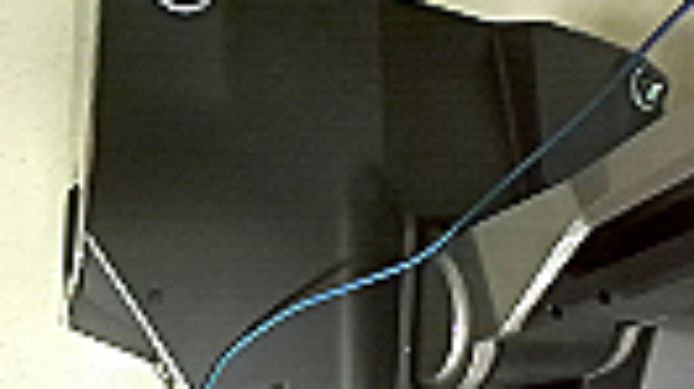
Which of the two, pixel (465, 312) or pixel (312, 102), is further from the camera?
Pixel (312, 102)
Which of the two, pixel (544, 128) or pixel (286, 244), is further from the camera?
Pixel (544, 128)
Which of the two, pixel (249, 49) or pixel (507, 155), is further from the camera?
Pixel (507, 155)
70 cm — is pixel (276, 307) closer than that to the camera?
Yep
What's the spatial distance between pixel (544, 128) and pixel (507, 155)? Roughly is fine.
~5 cm
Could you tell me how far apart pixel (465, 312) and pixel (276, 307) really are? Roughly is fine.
~14 cm
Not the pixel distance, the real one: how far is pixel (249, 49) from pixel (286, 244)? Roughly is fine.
~16 cm
